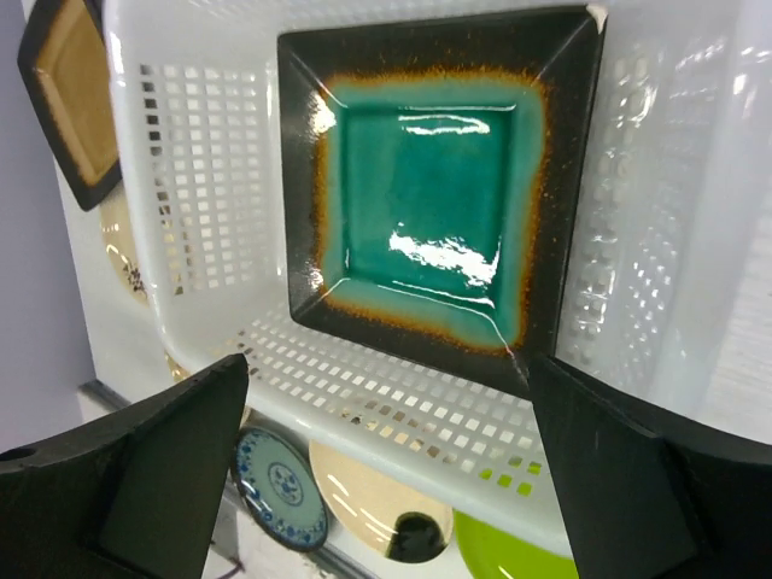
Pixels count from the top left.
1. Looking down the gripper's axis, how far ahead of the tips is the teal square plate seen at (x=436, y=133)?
0.169 m
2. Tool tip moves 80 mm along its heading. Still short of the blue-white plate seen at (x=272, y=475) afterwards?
yep
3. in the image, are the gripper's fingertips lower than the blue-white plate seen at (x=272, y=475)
nope
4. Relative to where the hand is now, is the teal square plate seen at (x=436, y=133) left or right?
right
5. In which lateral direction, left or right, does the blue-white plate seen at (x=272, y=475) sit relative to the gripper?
left
